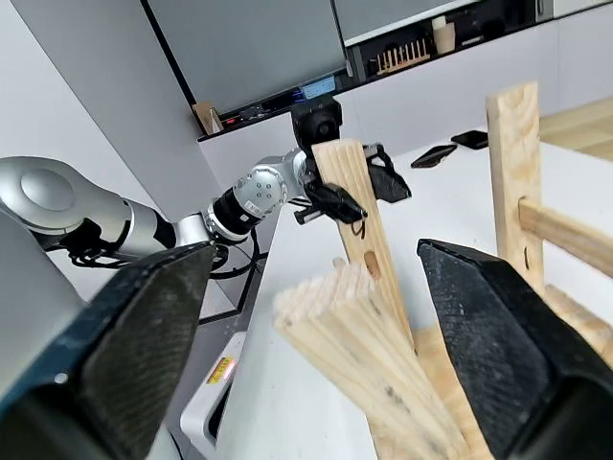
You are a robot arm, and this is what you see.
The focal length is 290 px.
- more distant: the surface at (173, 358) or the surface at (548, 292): The surface at (548, 292).
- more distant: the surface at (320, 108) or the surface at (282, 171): The surface at (282, 171).
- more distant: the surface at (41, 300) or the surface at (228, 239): The surface at (228, 239).
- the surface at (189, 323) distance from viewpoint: 0.080 m.
